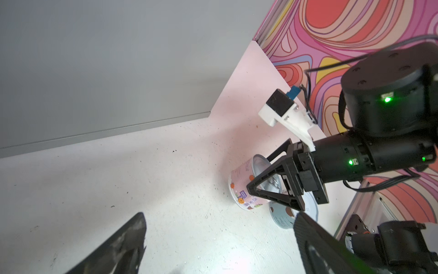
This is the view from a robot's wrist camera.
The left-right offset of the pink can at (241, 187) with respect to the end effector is 0.04 meters to the right.
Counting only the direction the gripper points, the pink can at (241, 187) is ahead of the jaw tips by 0.13 meters.
